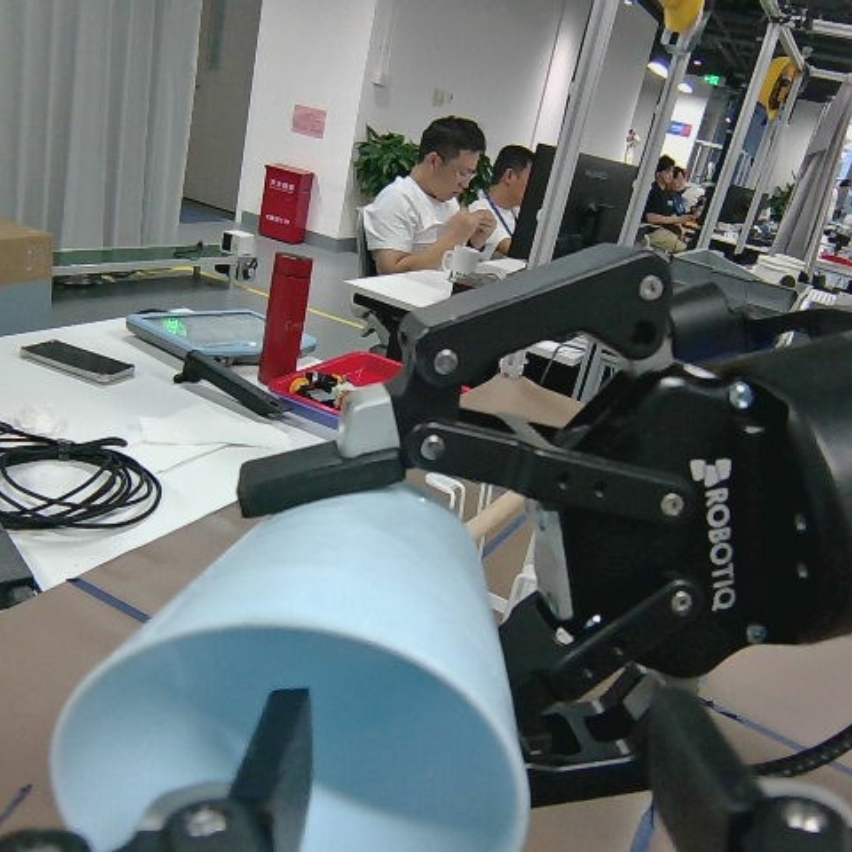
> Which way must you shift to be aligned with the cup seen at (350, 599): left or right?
left
